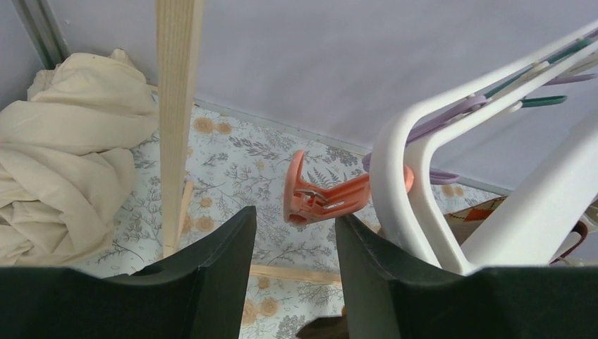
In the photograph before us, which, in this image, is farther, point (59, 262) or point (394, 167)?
point (59, 262)

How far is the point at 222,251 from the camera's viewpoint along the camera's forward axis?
0.09m

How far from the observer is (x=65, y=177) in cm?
39.3

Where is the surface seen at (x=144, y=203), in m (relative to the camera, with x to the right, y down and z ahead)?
(-0.259, 0.050, 0.501)

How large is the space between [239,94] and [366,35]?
0.27m

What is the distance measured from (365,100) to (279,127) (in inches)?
7.61

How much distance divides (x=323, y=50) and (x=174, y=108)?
0.42 metres

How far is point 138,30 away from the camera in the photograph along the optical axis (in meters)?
0.50

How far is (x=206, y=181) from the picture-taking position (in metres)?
0.56

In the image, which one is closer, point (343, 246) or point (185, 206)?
point (343, 246)

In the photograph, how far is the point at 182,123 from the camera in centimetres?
13.9

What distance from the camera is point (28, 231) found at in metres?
0.38

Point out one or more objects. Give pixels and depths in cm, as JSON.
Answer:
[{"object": "post", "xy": [176, 106], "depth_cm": 12.9}]

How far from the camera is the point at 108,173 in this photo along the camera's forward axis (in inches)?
16.49

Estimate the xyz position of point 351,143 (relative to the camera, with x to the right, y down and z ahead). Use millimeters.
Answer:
(122, -69, 726)

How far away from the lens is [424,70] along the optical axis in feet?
1.73

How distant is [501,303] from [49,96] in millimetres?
579

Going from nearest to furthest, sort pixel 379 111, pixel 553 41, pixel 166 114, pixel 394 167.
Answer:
pixel 394 167
pixel 166 114
pixel 553 41
pixel 379 111
